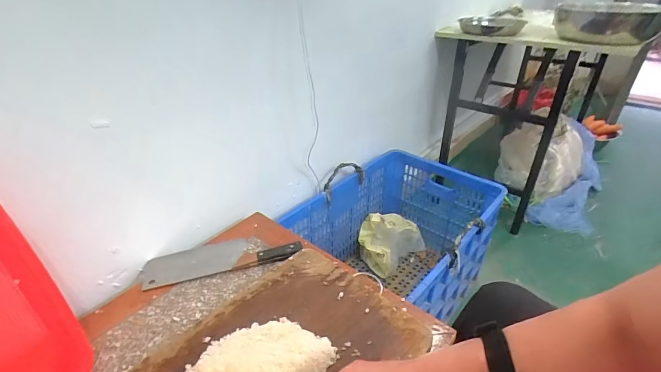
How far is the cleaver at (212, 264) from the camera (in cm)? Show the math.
Edge pixels: (142, 277), (301, 242)
Physical size ≈ 32.3 cm
Size in the image = √((301 - 142)² + (277 - 242)²) = 163 px
Focal length ≈ 350 px
Distance from the camera = focal length · physical size / size in the image = 350 · 32.3 / 163 = 69.4 cm
